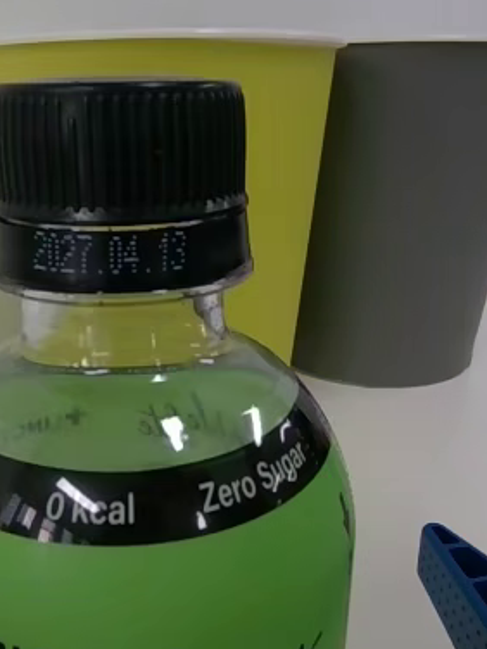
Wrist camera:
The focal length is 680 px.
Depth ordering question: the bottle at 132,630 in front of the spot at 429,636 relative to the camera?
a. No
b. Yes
b
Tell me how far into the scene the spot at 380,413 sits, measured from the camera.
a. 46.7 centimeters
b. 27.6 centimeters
a
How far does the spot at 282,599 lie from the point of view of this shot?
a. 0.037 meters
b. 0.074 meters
b
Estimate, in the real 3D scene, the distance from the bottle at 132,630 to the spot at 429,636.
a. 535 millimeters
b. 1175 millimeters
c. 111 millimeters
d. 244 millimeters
d
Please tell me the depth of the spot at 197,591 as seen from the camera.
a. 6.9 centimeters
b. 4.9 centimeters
a
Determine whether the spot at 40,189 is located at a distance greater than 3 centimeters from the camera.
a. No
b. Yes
b
